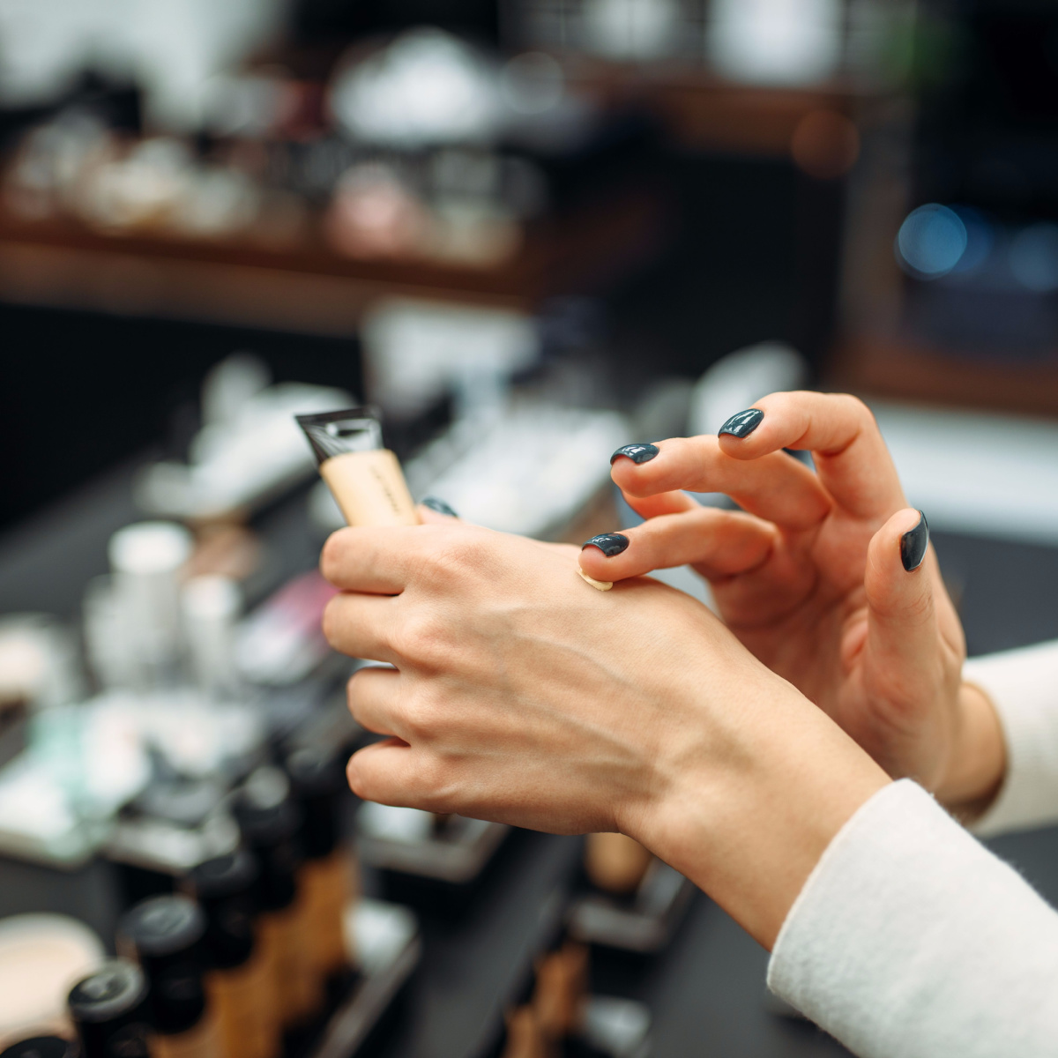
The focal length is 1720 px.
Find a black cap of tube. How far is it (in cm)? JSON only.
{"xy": [168, 957], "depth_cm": 57.4}
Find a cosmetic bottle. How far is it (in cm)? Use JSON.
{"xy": [279, 890], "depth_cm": 64.3}
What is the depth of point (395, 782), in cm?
53.6
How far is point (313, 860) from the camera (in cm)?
66.8
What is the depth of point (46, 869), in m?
0.783
